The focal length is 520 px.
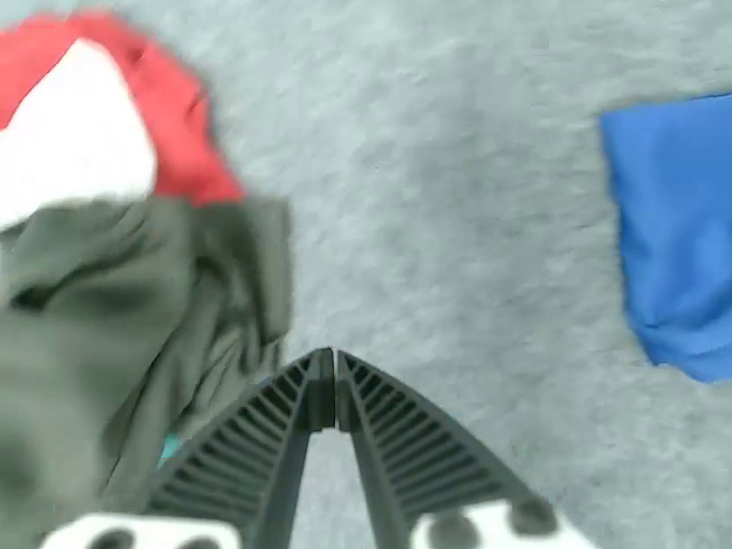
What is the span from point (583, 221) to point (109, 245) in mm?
247

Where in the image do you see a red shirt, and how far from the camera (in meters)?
(184, 137), 0.296 meters

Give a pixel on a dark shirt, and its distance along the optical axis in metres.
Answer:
(116, 297), 0.207 metres

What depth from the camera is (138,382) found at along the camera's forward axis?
0.693ft

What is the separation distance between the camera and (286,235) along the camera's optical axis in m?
0.304

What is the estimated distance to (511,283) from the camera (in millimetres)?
296

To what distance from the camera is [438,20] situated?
0.317 metres

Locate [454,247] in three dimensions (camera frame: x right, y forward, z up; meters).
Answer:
(0.053, 0.300, 0.016)

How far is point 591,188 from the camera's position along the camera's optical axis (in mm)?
299

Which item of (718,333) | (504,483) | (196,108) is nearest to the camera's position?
(504,483)

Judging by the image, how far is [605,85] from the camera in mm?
306

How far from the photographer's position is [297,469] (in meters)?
0.105

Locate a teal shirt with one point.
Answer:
(169, 450)

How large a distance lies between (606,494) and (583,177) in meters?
0.177

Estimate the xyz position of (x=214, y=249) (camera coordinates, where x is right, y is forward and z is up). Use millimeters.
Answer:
(-78, 268, 13)

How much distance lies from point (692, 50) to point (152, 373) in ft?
1.133

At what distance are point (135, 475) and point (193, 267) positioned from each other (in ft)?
0.321

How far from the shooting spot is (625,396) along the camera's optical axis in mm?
286

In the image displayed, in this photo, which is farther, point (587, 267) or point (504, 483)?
point (587, 267)

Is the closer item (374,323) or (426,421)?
(426,421)

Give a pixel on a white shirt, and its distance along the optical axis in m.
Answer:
(74, 127), 0.273 m
